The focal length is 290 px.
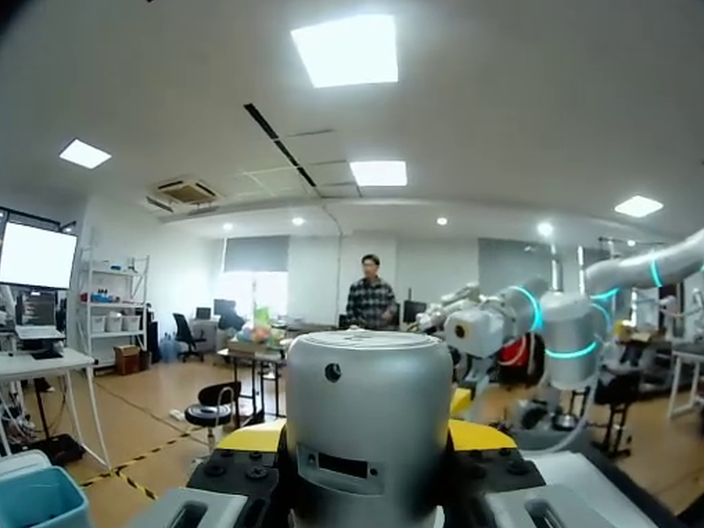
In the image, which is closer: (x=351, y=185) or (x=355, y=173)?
(x=355, y=173)

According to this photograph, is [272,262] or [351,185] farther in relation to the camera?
[272,262]

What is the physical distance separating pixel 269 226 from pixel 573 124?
461.6 centimetres

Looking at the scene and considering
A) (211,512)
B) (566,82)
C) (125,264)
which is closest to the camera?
(211,512)

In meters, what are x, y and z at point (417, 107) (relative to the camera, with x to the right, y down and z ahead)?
(0.496, -1.264, 2.063)

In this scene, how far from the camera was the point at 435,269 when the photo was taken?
16.047 ft

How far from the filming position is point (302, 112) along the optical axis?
86.52 inches

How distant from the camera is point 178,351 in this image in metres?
4.376

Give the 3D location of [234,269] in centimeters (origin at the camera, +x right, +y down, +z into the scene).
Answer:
(-221.6, 6.5, 525.7)

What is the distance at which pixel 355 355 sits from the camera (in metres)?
0.071

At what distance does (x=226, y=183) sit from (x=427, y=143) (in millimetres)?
2537

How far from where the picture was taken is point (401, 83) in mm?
1805

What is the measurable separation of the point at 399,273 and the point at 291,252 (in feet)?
6.368

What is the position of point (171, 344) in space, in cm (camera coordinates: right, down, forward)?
(-316.2, 128.6, 425.2)

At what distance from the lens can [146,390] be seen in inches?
103.06

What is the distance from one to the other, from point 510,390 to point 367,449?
4.062m

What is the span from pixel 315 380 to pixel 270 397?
3.289 metres

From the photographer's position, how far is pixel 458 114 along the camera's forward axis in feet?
6.791

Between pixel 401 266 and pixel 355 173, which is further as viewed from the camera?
pixel 401 266

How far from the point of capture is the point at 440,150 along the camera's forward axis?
105.45 inches

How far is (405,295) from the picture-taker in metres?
4.867

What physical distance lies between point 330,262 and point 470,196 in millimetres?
2589

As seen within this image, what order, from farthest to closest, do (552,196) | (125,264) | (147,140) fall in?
(125,264), (552,196), (147,140)
